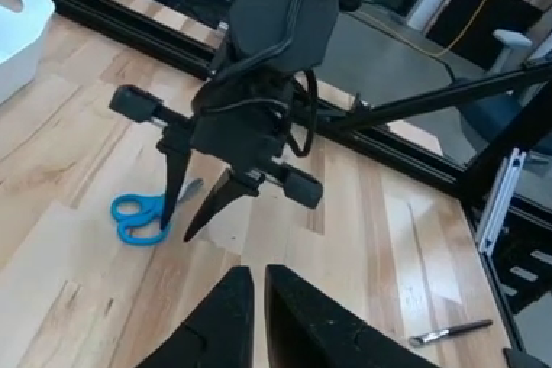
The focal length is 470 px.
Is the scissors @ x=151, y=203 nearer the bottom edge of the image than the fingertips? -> no
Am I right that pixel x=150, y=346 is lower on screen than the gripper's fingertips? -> yes
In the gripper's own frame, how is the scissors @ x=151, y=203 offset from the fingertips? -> left by 7.6 centimeters / down by 9.2 centimeters / forward by 31.8 centimeters
